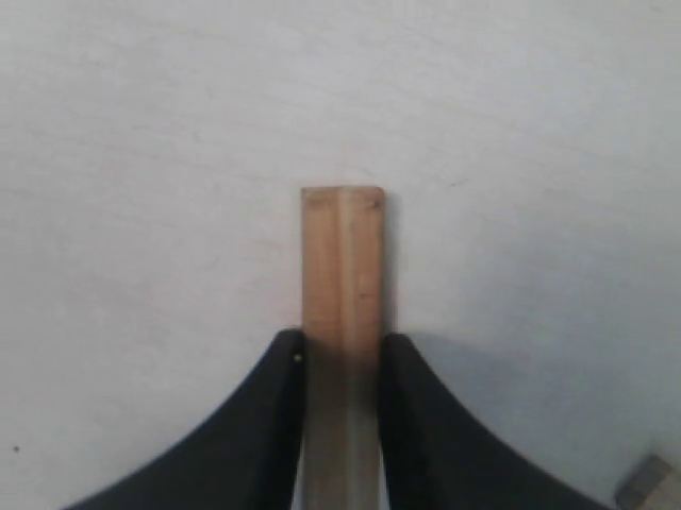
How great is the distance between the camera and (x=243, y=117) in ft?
0.380

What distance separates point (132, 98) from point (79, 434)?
0.079 m

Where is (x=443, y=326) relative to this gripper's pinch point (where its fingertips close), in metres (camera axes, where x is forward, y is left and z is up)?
(0.014, -0.025, 0.008)

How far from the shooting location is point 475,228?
130 millimetres

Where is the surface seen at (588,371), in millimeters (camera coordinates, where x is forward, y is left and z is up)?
(142, -67, -38)

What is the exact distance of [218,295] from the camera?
123 mm

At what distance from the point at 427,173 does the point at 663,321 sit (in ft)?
0.258

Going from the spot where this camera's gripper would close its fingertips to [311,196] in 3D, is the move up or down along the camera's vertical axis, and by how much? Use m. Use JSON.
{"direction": "up", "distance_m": 0.039}

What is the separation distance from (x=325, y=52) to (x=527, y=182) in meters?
0.058

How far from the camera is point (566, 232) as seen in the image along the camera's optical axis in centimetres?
13.4

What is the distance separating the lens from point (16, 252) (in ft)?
0.376

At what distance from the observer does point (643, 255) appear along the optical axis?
138mm

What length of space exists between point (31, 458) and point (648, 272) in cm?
16.0

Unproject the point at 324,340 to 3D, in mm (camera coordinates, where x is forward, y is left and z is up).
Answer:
(112, 3, -23)

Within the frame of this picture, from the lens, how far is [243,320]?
4.92 inches

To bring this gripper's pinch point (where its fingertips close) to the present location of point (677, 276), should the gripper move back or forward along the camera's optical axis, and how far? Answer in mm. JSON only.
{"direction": "forward", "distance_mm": 21}

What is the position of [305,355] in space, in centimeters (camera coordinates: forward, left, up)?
(11.3, 0.7, -2.7)

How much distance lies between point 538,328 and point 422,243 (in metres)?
0.040

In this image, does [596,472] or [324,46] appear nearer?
[324,46]

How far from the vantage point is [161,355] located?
124 millimetres

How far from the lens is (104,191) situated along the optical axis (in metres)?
0.115

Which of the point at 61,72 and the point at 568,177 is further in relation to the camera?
the point at 568,177

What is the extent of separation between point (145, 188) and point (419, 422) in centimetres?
7.6

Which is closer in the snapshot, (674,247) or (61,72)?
(61,72)

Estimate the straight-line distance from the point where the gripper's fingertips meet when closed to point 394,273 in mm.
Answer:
26
